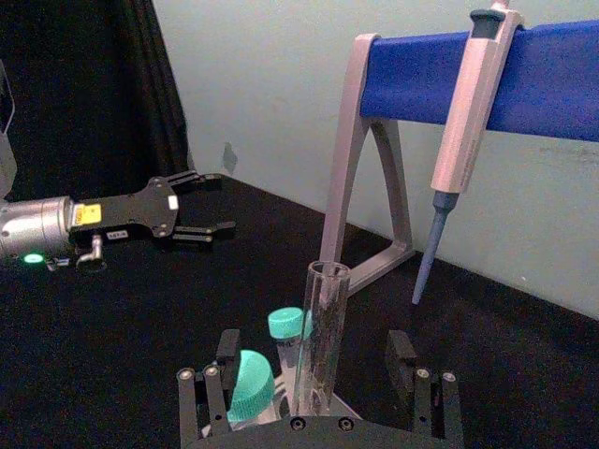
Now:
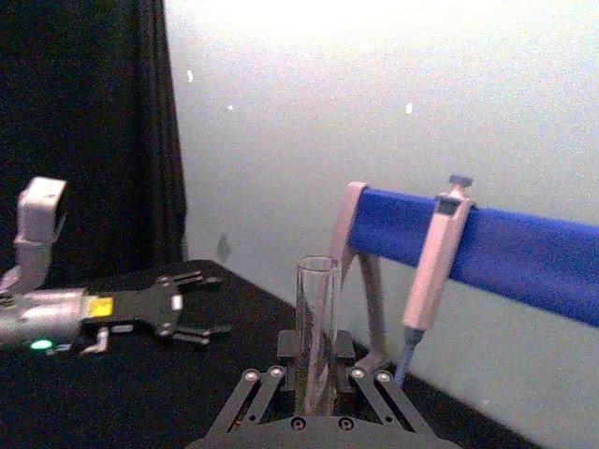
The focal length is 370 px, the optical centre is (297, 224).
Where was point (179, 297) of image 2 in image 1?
[175, 198]
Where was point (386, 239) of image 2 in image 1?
[405, 97]
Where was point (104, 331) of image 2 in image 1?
[97, 239]
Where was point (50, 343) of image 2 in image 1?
[41, 257]
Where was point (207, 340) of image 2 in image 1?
[210, 238]
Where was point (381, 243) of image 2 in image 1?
[399, 104]
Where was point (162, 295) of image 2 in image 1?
[156, 196]
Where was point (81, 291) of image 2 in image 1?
[64, 199]
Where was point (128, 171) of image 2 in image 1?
[115, 83]
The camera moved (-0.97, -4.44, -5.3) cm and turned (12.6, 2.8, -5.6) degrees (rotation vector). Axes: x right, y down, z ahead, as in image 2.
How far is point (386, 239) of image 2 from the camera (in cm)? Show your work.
In image 1: (405, 97)
Lens distortion: small
With the camera's turn undone = (405, 97) rotated by (-12.6, -2.8, 5.6) degrees = (389, 193)
Disparity in y = 193 - 239 = -46 px
Pixels from centre = 193 - 224 = -31 px
Depth = (focal length * move down - pixels from centre * move ahead) / disparity = (370 * (-4.44) - (-31) * (-5.3)) / (-46) = (-1642.8 - 164.3) / (-46) = -1807.1 / (-46) = 39.3 cm
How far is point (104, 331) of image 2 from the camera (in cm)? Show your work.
In image 1: (97, 239)
Lens distortion: small
With the camera's turn undone = (97, 239) rotated by (-12.6, -2.8, 5.6) degrees = (62, 302)
Disparity in x = 62 - 104 = -42 px
Pixels from centre = 62 - 297 = -235 px
Depth = (focal length * move right - pixels from centre * move ahead) / disparity = (370 * (-0.97) - (-235) * (-5.3)) / (-42) = (-358.9 - 1245.5) / (-42) = -1604.4 / (-42) = 38.2 cm
